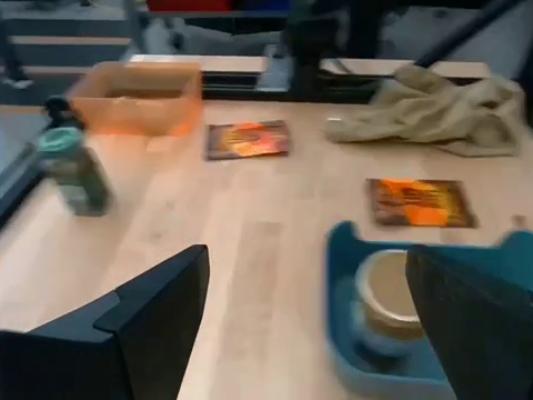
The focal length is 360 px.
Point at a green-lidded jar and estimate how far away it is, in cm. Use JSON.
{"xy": [68, 160], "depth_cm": 39.8}
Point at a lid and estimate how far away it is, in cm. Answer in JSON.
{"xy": [61, 139], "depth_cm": 39.6}
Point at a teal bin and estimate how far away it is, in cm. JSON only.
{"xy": [525, 261], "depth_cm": 33.1}
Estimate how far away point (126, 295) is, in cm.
7.2
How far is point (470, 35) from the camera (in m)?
0.550
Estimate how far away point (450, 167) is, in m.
0.508
